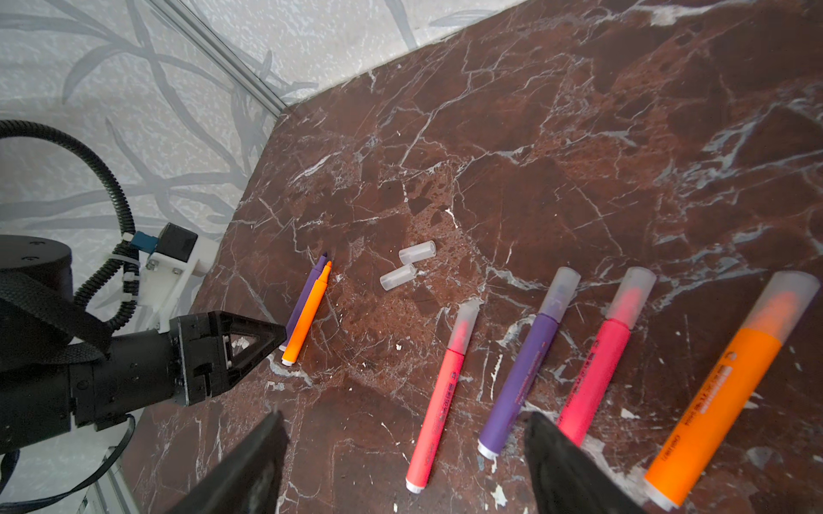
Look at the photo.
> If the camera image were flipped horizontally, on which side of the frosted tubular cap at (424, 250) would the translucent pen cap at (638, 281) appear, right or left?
left
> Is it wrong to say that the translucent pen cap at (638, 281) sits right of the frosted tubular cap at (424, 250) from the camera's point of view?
no
